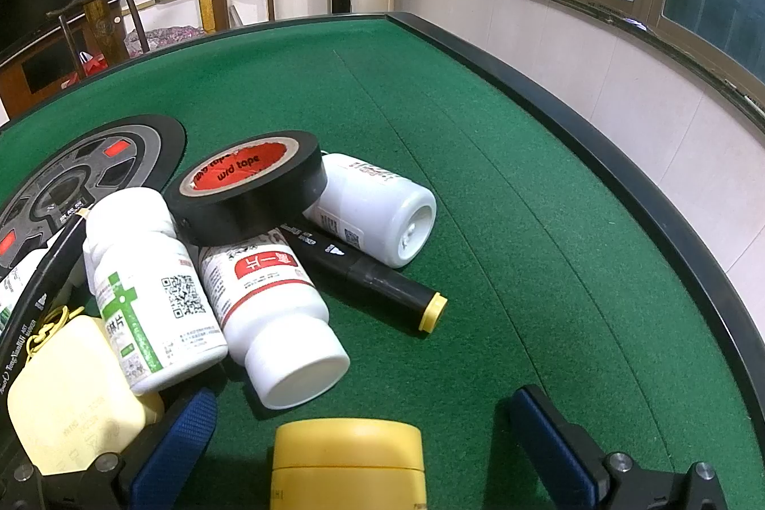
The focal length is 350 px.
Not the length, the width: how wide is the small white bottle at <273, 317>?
About 3.0 cm
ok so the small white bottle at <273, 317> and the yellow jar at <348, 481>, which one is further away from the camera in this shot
The small white bottle
